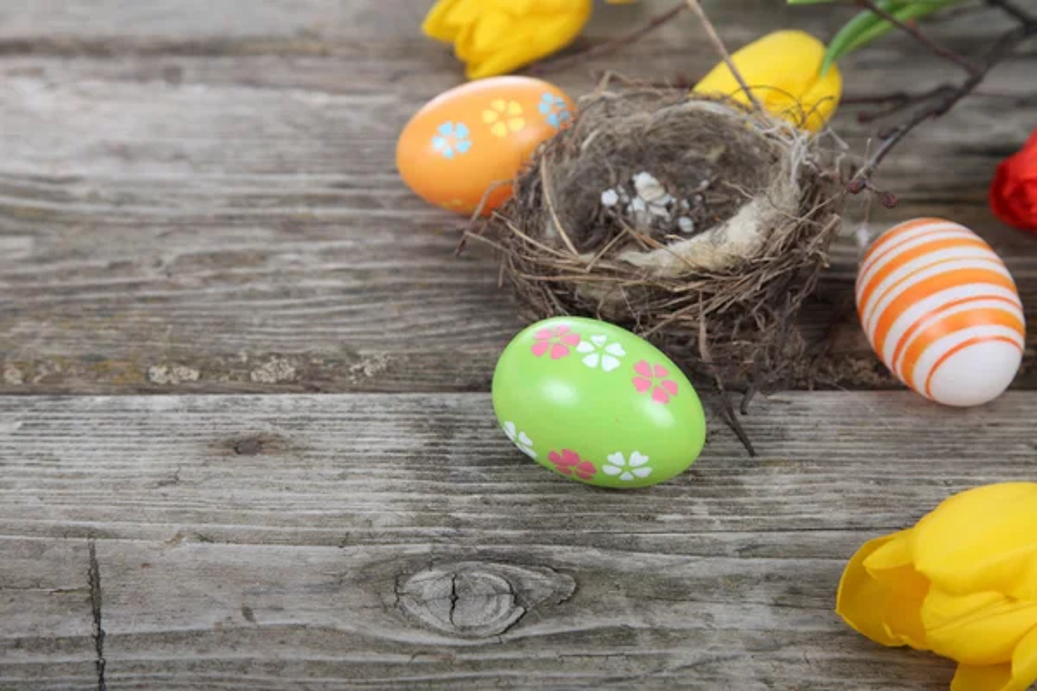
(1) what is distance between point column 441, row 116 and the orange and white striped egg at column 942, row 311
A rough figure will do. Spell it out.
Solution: seventeen centimetres
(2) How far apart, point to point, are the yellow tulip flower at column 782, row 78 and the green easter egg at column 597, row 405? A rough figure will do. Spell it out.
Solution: fifteen centimetres
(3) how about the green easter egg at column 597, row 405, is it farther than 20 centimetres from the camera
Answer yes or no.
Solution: yes
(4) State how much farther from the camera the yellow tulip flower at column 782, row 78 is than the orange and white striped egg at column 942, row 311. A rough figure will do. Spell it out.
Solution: seven centimetres
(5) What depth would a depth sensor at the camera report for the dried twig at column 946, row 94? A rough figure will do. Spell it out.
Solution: fifty-two centimetres
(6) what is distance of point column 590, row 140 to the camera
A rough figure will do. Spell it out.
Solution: forty-seven centimetres
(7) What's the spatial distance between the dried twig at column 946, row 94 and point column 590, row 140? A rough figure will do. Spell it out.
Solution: fourteen centimetres
